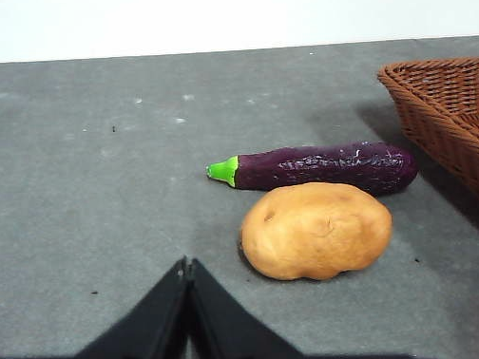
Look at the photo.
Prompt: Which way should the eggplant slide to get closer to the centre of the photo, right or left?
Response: Left.

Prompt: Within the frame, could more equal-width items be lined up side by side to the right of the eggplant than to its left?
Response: No.

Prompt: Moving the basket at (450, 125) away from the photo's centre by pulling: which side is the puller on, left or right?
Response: Right.

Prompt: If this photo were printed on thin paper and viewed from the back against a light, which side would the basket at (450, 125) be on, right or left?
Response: Left.

